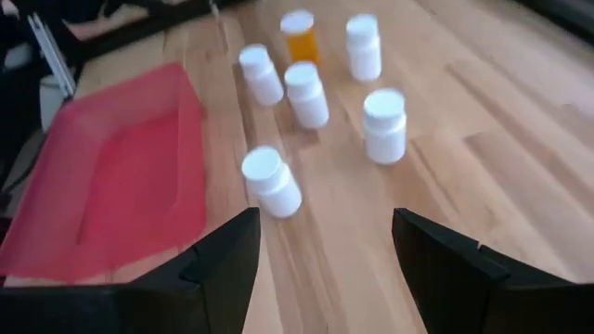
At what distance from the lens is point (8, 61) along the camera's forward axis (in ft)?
2.145

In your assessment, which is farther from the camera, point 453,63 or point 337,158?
point 453,63

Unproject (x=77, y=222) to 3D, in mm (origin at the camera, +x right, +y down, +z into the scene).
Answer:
(-278, 69, 372)

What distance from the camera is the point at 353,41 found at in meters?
0.353

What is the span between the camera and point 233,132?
1.323 ft

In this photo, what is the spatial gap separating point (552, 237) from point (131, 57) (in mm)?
722

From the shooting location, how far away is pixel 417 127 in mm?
332

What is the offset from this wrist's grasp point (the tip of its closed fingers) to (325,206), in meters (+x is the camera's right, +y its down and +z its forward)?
(0.014, 0.021, 0.196)

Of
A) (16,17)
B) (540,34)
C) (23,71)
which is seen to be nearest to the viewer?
(540,34)

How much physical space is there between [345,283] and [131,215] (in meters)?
0.267

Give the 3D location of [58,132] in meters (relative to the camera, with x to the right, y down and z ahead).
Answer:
(-0.321, -0.046, 0.397)

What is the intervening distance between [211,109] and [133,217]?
183mm

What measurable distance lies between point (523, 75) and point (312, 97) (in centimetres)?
24.1

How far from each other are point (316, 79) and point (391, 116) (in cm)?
10.2

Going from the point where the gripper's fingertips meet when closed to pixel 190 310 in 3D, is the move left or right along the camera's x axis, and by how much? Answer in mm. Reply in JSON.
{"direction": "left", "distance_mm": 31}

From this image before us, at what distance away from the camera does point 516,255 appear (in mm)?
237

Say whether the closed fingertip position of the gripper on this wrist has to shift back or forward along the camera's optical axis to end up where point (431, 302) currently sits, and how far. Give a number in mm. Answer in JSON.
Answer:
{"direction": "back", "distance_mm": 28}

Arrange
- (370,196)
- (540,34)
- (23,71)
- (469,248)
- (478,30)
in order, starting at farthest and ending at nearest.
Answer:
(23,71)
(478,30)
(540,34)
(370,196)
(469,248)

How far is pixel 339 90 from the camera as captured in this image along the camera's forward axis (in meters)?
0.399

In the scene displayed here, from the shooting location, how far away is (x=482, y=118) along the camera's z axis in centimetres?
31.8

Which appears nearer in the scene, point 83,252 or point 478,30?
point 83,252

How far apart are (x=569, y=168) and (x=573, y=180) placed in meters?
0.013

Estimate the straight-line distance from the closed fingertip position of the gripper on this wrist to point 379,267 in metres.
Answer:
0.173

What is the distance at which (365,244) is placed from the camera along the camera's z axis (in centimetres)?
27.3

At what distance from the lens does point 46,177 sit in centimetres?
36.1

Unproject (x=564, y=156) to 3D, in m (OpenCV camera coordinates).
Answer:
(0.241, -0.010, 0.273)

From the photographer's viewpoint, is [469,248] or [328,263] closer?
[469,248]
